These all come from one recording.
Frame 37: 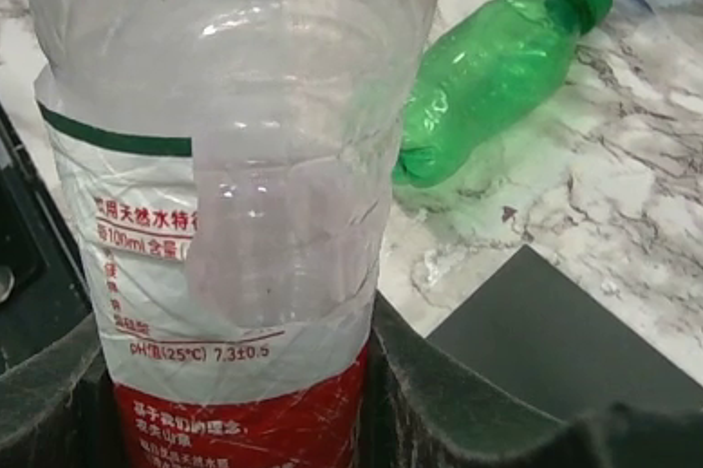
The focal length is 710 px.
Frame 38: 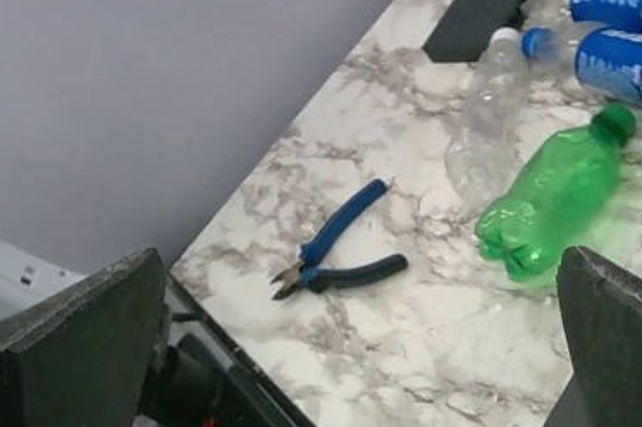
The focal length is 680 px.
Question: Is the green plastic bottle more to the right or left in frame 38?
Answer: right

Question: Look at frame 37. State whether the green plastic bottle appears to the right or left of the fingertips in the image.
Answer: right

